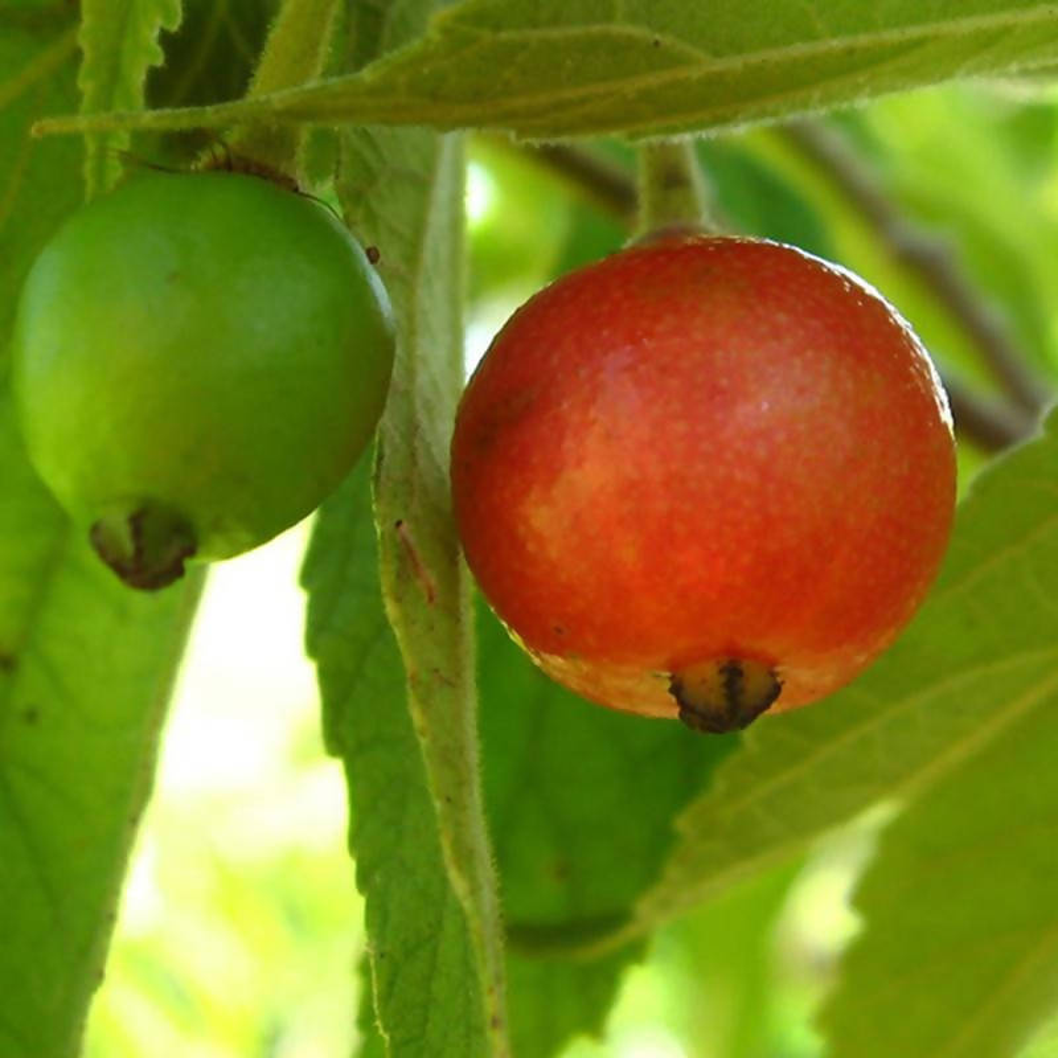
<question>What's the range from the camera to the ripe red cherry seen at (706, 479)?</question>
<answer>8.0 centimetres</answer>
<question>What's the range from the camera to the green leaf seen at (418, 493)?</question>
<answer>8.3 centimetres</answer>
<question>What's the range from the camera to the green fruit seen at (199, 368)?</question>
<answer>7.7 centimetres</answer>
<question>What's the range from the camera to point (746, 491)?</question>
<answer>8.0 centimetres</answer>
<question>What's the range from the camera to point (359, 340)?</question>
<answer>7.9 centimetres</answer>
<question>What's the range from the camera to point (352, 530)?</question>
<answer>10.0 centimetres</answer>
